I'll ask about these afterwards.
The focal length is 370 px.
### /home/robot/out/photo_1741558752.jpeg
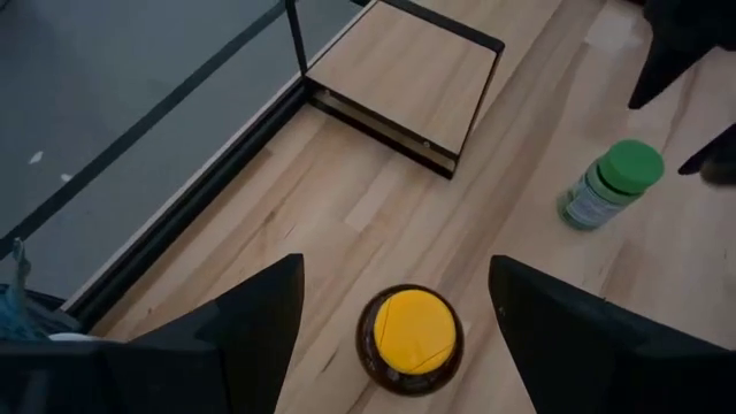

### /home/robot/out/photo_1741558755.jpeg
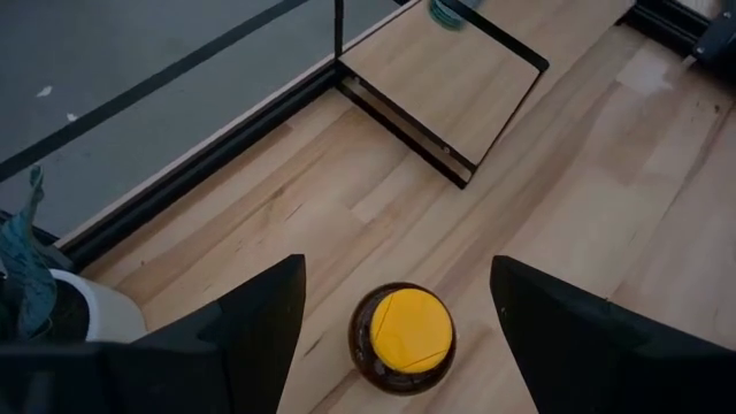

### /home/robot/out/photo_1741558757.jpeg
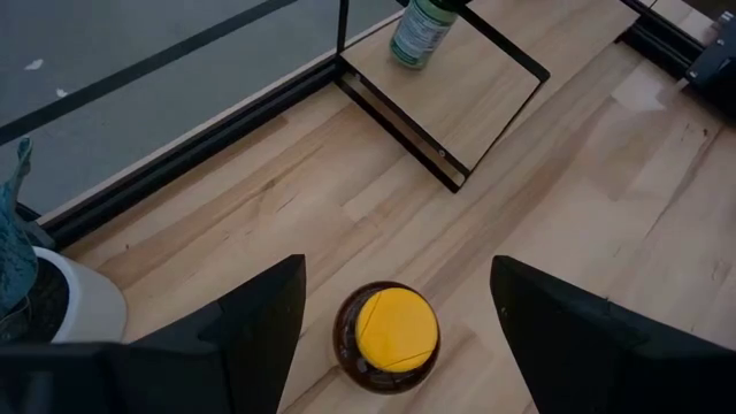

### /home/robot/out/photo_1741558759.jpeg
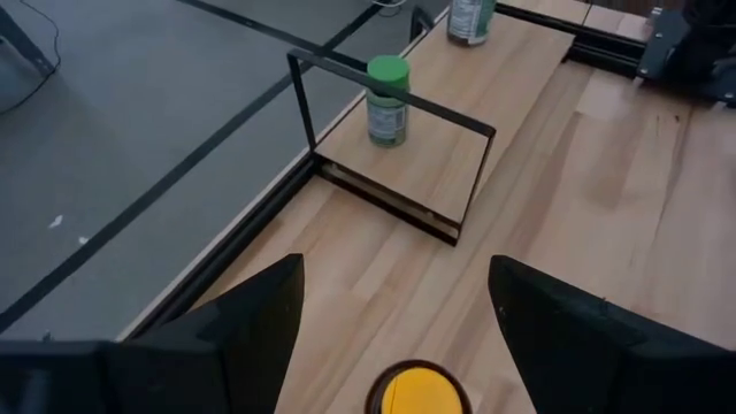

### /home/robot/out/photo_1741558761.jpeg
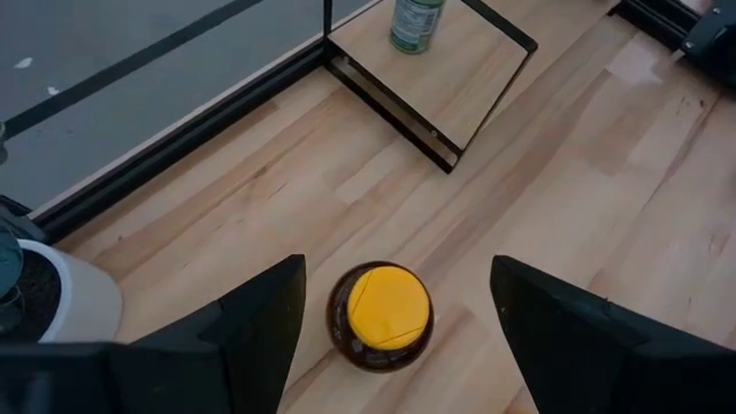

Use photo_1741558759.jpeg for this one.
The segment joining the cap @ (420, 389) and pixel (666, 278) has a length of 33.5 cm.
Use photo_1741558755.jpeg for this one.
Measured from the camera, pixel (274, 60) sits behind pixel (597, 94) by 123.4 cm.
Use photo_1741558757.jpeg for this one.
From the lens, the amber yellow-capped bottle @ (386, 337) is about 21.0 cm away.
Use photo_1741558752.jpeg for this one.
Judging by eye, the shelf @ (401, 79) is 41.6 cm from the camera.
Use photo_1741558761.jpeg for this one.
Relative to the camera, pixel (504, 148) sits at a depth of 43.3 cm.
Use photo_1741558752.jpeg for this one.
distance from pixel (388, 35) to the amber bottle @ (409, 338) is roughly 36.8 cm
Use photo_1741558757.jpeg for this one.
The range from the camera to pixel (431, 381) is 33.1 cm.
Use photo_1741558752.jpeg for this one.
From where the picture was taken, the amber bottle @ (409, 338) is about 21.2 cm away.
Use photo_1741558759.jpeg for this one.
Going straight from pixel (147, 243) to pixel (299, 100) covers 146.8 cm.
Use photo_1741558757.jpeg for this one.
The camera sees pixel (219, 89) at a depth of 158.0 cm.
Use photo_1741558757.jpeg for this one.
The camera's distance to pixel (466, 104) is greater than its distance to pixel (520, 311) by 32.0 cm.
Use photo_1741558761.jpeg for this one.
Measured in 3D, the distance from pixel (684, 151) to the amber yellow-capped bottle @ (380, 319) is 49.0 cm.
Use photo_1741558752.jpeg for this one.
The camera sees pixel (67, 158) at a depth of 157.0 cm.
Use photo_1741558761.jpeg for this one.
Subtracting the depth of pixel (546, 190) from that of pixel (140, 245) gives -7.8 cm.
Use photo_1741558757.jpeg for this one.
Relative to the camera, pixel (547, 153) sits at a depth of 45.6 cm.
